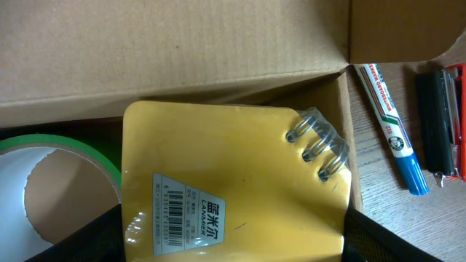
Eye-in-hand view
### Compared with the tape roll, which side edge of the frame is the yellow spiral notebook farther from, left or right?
left

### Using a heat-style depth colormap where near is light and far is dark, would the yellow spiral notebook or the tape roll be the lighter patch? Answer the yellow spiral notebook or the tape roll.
the yellow spiral notebook

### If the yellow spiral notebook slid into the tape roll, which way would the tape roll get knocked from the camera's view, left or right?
left

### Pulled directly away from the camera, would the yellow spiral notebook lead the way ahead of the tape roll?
no

